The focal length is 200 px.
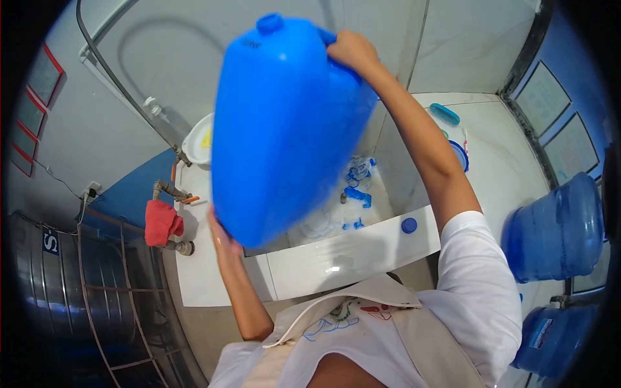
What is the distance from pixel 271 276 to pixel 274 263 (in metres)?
0.036

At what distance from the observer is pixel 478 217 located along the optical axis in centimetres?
16.8

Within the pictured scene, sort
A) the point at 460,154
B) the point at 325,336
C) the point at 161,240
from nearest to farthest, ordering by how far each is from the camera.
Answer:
1. the point at 325,336
2. the point at 161,240
3. the point at 460,154

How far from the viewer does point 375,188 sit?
0.946m

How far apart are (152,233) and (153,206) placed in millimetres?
71

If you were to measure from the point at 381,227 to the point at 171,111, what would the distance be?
0.778 meters

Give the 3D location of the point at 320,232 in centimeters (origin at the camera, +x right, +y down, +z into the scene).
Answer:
(2.3, 17.5, 88.4)

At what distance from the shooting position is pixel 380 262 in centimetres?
45.5

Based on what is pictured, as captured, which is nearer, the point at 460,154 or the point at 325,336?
the point at 325,336

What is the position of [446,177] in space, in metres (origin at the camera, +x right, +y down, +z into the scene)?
(0.182, -0.022, 0.232)

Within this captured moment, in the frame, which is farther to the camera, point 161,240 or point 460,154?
point 460,154

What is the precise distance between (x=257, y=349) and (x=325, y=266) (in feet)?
0.913

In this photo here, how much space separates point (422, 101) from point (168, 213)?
0.889 metres

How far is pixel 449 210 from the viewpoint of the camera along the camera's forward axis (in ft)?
0.670

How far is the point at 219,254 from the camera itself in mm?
357

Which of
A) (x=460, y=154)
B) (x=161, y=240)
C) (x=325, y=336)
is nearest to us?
(x=325, y=336)

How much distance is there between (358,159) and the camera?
0.964 metres

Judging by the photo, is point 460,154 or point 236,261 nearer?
point 236,261

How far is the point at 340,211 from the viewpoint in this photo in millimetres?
910

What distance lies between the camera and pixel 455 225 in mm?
183

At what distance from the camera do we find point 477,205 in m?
0.198

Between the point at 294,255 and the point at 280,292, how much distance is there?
10.6 centimetres

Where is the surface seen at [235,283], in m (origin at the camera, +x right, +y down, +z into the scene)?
(-0.159, 0.181, 0.348)
